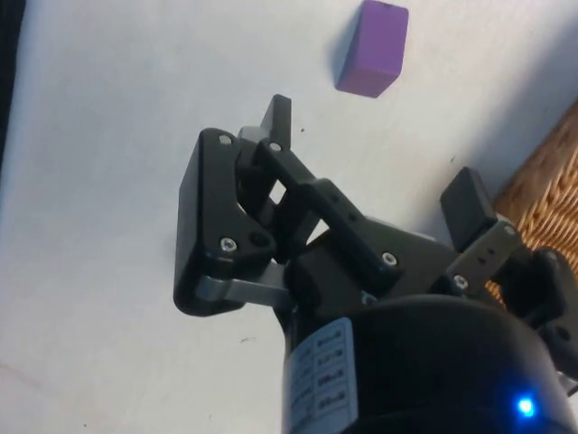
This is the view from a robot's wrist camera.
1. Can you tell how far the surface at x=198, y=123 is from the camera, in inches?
Depth: 14.8 in.
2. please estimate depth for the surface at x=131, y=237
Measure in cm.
Somewhere near 43.5 cm.
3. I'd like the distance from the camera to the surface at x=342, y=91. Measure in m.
Depth: 0.367 m.
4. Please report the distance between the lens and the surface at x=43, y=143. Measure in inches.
Roughly 15.0 in.
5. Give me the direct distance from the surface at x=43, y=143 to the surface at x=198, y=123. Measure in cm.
It's about 10.7 cm.
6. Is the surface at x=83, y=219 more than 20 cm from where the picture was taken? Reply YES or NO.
YES
